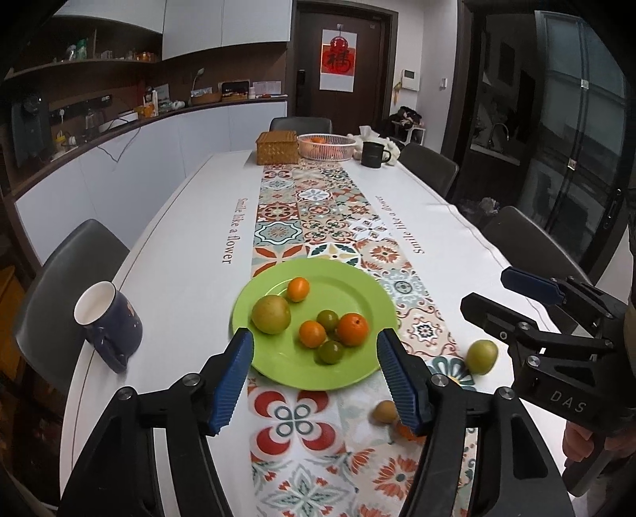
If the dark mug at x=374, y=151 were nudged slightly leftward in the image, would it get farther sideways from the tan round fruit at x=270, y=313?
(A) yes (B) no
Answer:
(B) no
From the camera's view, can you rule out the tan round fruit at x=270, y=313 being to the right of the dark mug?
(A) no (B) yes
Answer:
(B) yes
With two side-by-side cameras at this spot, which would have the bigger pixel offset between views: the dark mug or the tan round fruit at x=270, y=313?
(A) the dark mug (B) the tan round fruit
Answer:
(B) the tan round fruit
